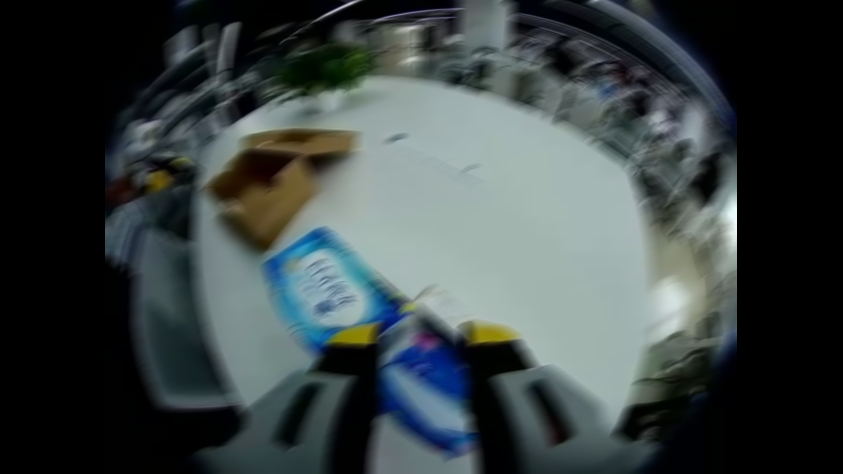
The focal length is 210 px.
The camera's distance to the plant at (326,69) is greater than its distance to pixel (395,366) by 12.5in.
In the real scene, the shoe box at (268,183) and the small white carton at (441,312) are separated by 19.5in, point to point.
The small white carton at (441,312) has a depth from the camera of 7.0in.
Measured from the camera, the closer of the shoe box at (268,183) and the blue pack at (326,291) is the blue pack.
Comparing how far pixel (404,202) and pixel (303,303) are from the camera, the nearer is pixel (303,303).
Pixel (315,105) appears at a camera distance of 24.5in.
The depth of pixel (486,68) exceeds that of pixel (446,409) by 86.8in.
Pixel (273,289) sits 8.3in from the camera.
